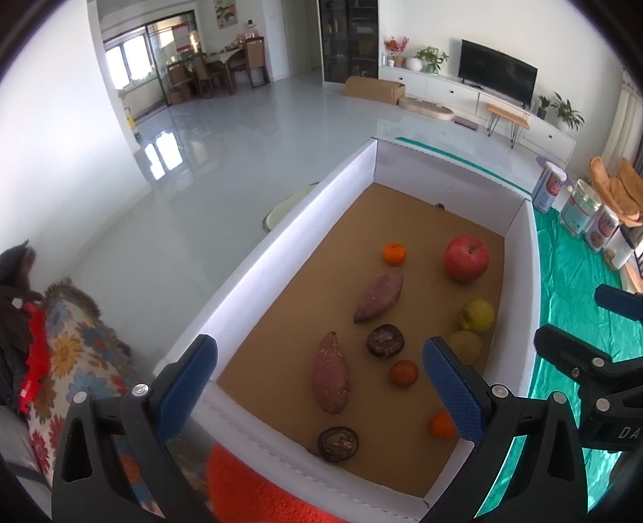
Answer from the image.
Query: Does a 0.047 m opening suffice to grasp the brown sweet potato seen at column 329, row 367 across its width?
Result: yes
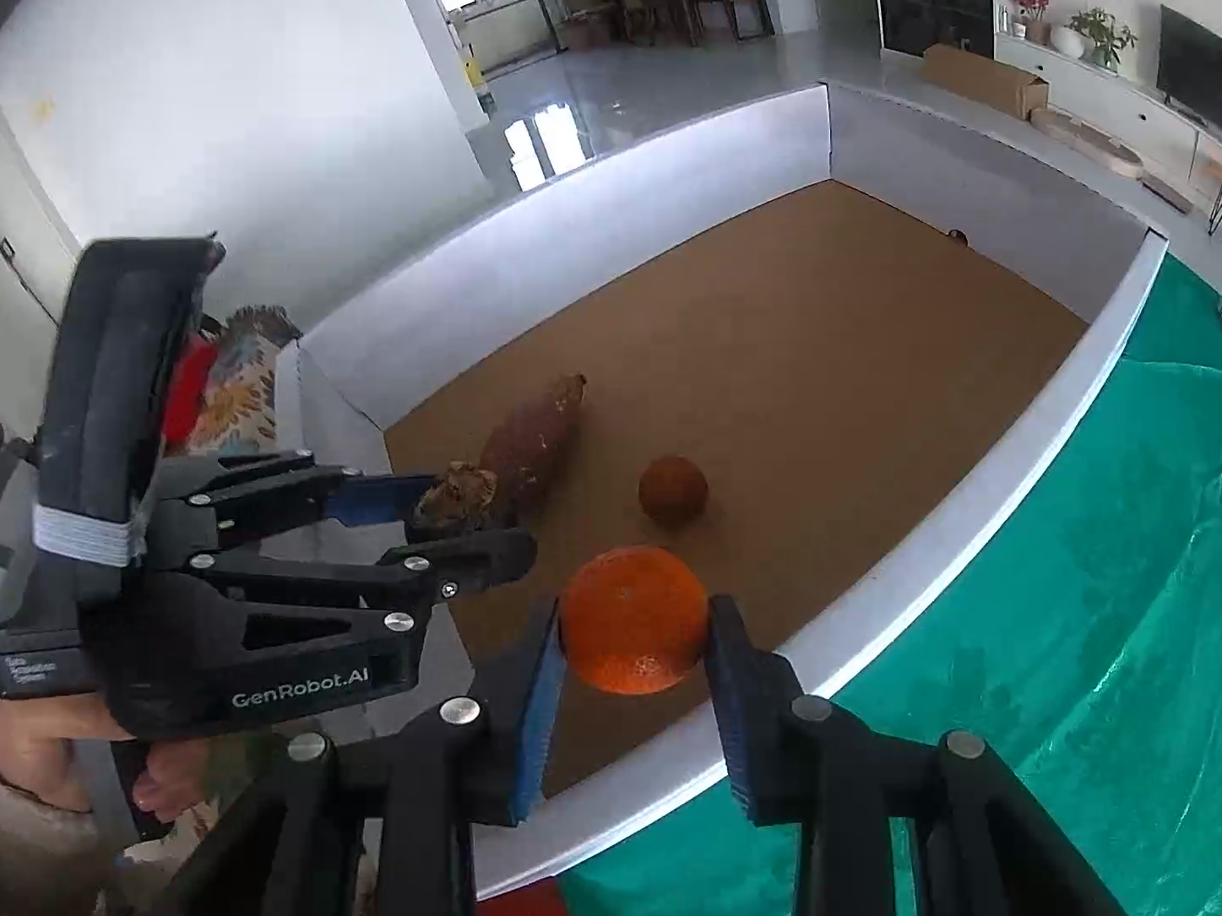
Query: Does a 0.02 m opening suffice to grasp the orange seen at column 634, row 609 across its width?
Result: no
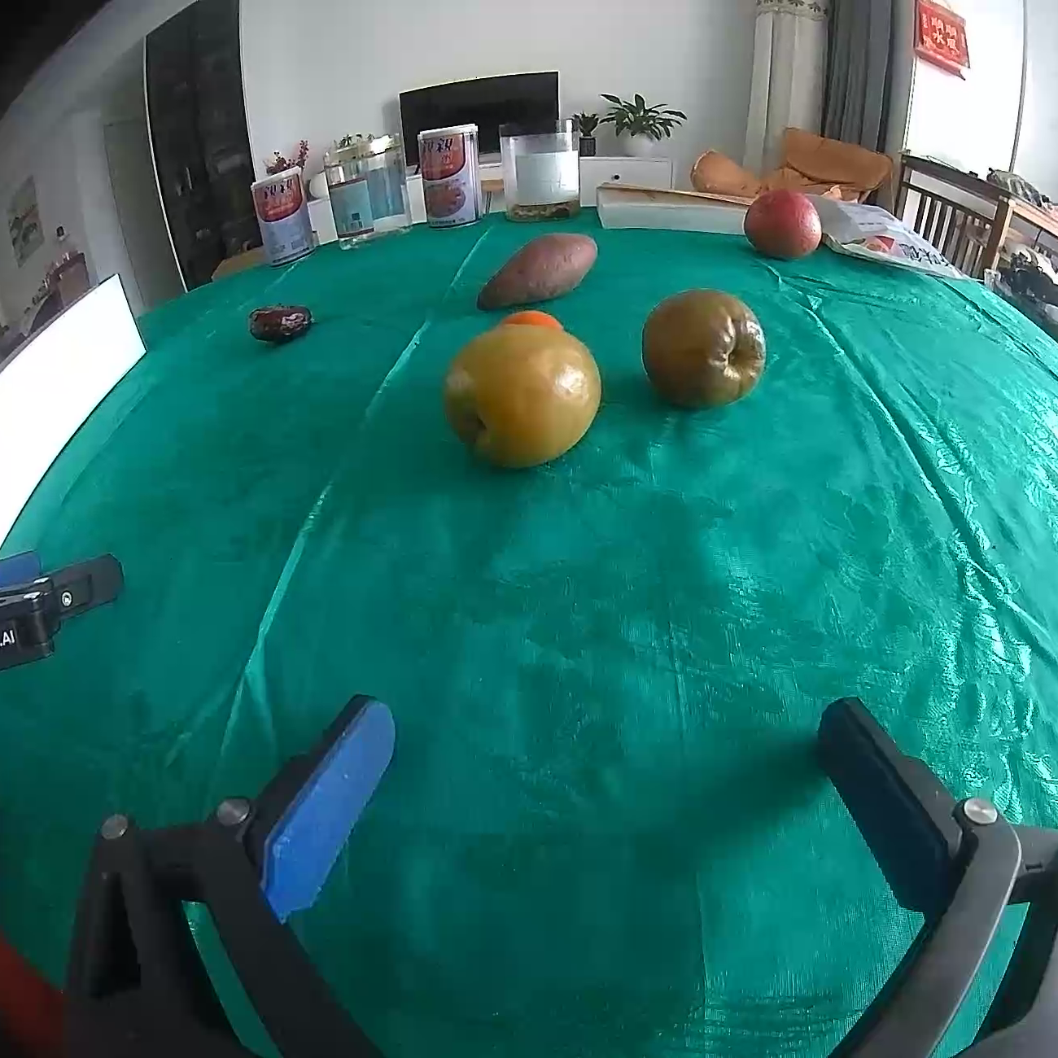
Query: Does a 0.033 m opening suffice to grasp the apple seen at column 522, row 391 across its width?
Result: no
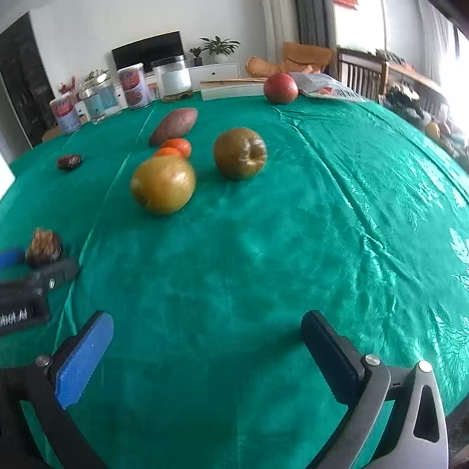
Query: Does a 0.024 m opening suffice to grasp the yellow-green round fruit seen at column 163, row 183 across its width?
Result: no
